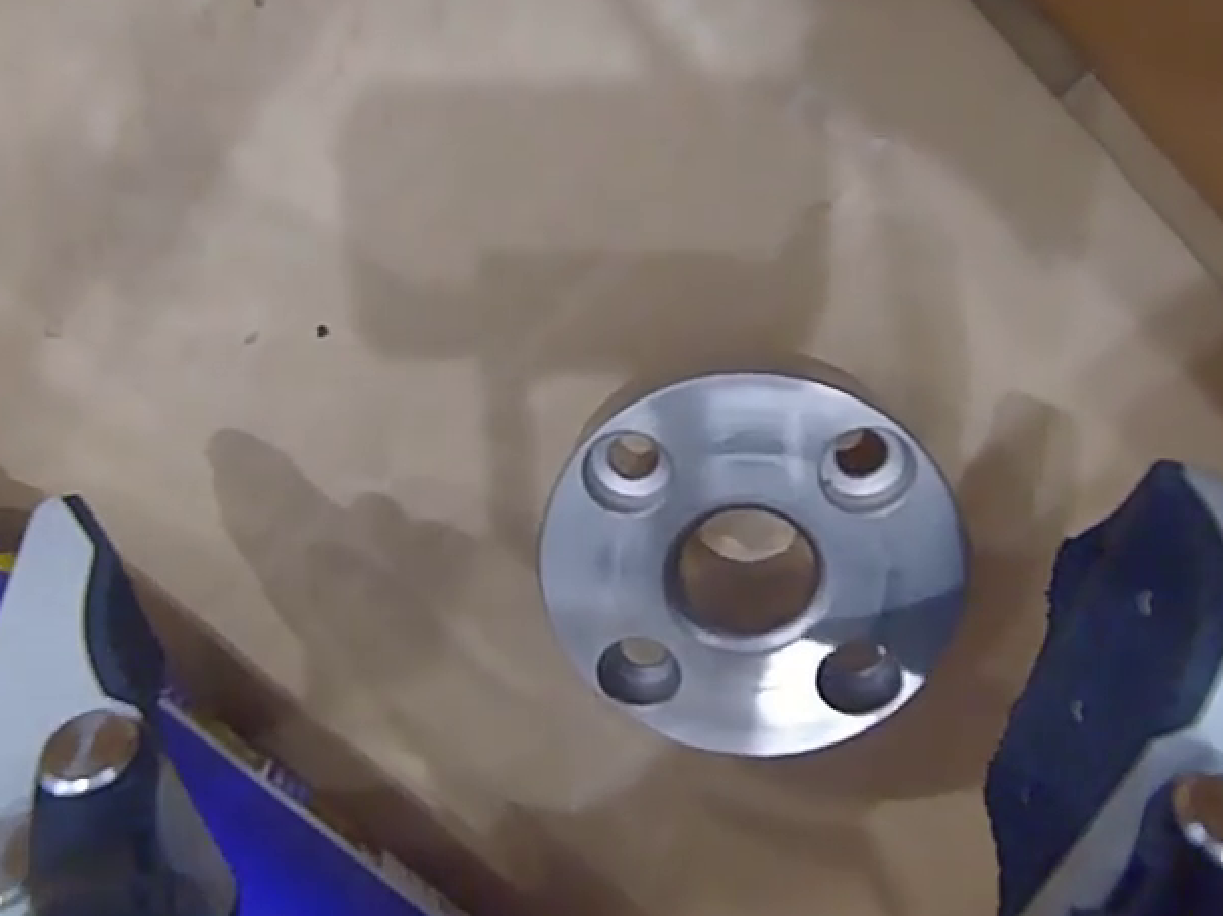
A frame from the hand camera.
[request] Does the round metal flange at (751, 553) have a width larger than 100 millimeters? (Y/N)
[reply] N
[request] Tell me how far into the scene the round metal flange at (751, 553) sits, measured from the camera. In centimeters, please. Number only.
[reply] 13.7
